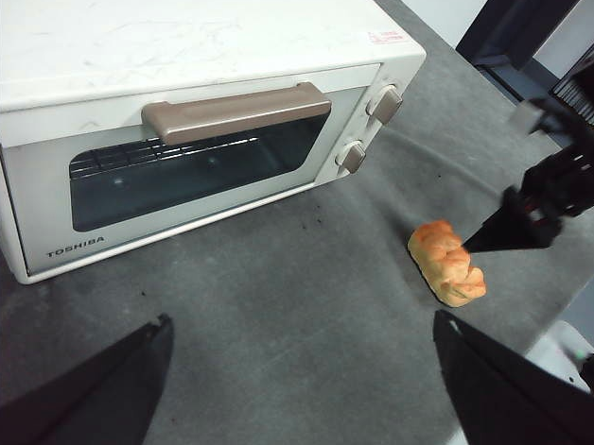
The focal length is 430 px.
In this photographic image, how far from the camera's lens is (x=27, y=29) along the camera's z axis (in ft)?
0.767

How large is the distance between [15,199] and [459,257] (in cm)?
42.5

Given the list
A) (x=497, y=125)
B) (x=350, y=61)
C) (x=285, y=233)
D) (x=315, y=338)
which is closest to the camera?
(x=350, y=61)

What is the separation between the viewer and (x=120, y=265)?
0.392 meters

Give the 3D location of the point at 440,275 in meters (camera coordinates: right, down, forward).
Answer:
(0.163, 0.060, 0.486)

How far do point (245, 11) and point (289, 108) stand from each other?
3.58 inches

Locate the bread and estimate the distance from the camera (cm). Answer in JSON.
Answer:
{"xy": [447, 263], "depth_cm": 48.6}

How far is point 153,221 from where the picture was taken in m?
0.371

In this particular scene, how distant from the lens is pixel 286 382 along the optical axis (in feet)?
1.252

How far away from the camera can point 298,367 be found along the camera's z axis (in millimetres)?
393

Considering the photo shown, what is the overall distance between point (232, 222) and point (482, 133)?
542 millimetres

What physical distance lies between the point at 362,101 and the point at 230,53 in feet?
0.516

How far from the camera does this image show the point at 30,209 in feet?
0.894

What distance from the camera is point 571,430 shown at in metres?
0.066

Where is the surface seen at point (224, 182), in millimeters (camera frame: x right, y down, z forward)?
(-68, -37, 403)

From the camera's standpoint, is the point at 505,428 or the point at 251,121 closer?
the point at 505,428

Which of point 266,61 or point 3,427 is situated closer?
point 3,427

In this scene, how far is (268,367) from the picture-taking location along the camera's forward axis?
0.384 meters
